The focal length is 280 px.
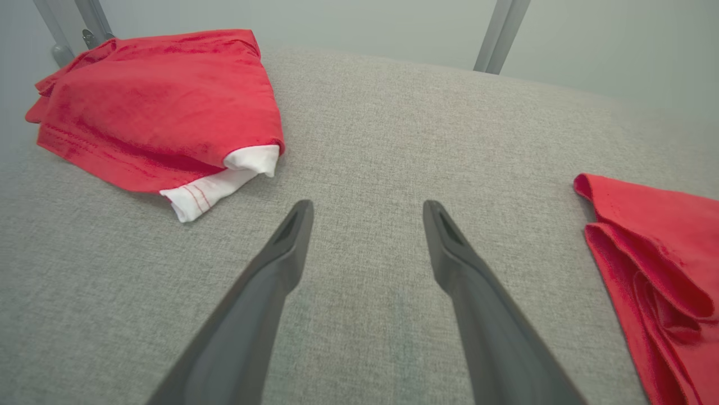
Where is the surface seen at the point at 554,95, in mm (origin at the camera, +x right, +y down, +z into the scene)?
(242, -122, 333)

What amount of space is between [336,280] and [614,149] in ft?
0.922

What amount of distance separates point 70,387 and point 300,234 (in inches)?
5.09

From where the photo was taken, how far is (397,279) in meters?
0.147

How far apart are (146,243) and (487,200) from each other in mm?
212

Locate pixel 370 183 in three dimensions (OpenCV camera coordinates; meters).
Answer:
(0.008, -0.007, 0.190)

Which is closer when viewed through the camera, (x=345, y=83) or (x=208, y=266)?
(x=208, y=266)

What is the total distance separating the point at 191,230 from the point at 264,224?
4.2 centimetres

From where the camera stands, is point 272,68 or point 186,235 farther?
point 272,68

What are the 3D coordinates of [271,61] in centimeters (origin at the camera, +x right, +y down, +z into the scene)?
(-10.5, -15.9, 32.8)

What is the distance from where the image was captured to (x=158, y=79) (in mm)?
183

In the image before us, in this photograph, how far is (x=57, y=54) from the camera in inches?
23.67

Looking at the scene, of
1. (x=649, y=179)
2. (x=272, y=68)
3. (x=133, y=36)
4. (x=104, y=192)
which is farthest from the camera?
(x=133, y=36)

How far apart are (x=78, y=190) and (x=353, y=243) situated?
18.4 cm

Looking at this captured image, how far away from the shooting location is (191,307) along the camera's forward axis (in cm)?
13.3

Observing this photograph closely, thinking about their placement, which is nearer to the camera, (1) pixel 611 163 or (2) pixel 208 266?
(2) pixel 208 266

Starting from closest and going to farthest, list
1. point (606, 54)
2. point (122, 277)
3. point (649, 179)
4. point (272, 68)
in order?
point (122, 277) < point (649, 179) < point (272, 68) < point (606, 54)

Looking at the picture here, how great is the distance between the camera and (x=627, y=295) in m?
0.145

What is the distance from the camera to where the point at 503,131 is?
248 mm

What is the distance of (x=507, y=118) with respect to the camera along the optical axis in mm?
266

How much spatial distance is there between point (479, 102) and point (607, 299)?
0.681ft

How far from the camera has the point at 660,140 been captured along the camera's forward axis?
0.890 feet

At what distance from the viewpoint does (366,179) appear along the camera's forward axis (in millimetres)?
192
